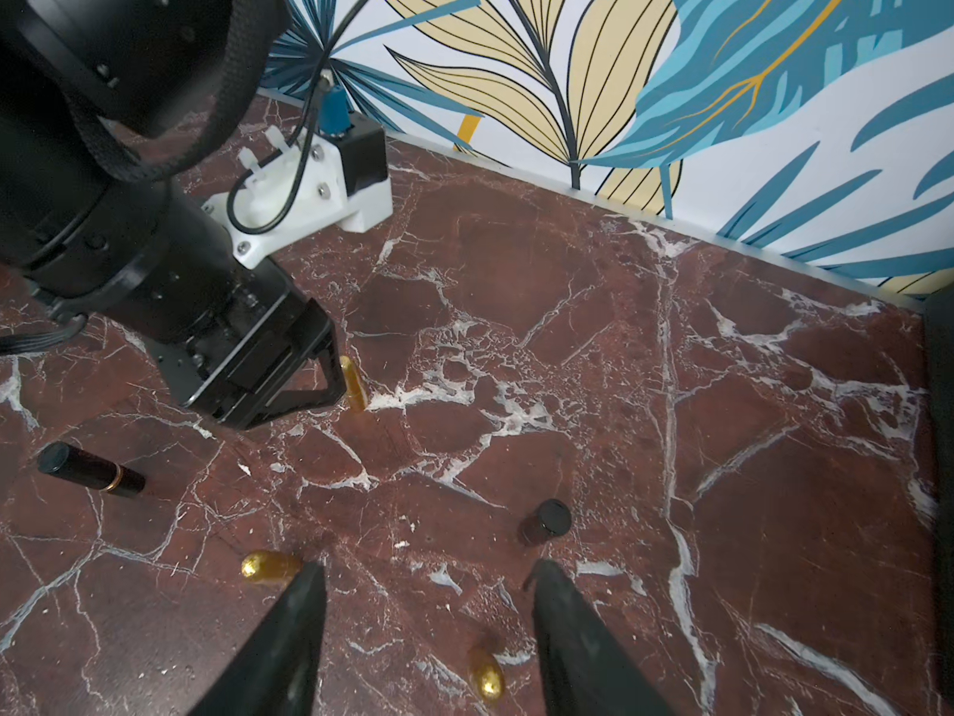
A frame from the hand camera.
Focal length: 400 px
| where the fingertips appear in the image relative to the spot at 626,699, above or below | above |
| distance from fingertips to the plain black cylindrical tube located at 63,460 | 29 centimeters |
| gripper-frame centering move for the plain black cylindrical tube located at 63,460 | left by 24 centimeters, then down by 9 centimeters |
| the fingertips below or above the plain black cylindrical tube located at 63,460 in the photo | below |
